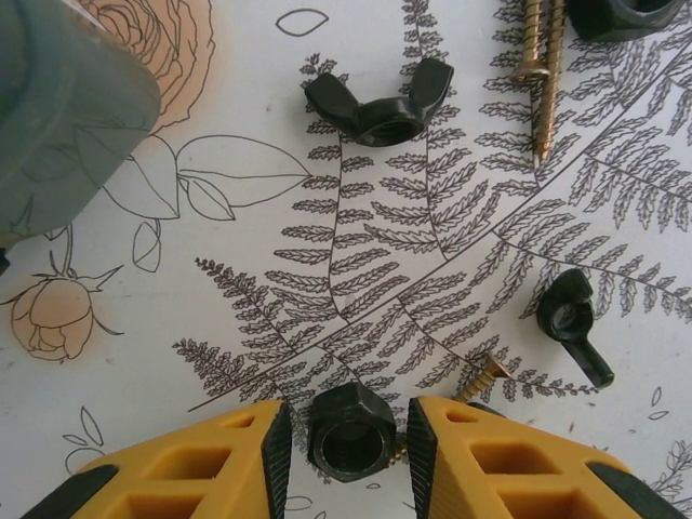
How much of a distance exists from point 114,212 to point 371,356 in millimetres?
61

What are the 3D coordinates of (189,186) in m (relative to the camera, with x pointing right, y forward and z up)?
(-0.030, 0.084, 0.014)

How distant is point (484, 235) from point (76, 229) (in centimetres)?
8.4

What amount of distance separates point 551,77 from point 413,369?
67 mm

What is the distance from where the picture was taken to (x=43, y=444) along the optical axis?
94mm

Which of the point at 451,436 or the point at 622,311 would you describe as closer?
the point at 451,436

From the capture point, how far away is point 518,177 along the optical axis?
88mm

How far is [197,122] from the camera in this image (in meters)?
0.081

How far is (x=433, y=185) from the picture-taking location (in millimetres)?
87

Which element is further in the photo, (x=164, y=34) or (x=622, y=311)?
(x=622, y=311)

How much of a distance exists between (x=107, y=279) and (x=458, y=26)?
3.37 inches

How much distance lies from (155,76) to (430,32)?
52mm

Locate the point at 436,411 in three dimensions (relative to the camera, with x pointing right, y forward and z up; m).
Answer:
(0.018, 0.081, -0.029)

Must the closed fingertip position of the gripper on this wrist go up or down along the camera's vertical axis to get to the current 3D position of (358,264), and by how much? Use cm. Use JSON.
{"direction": "up", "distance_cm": 3.4}

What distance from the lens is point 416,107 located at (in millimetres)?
75

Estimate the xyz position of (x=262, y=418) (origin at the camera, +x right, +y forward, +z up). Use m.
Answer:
(-0.015, 0.079, -0.030)

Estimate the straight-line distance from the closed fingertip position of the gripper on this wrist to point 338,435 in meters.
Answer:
0.007

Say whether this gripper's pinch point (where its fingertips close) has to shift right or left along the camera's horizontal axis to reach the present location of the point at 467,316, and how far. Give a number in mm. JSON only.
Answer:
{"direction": "right", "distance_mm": 26}

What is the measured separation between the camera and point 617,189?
9.1 centimetres

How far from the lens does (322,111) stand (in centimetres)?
7.8

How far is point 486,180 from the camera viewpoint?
0.289 feet

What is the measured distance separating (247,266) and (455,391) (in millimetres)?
56

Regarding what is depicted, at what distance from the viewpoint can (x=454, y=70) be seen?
8.2 cm

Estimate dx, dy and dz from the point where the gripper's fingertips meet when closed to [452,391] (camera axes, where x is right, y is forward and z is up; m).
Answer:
(0.024, 0.006, 0.004)
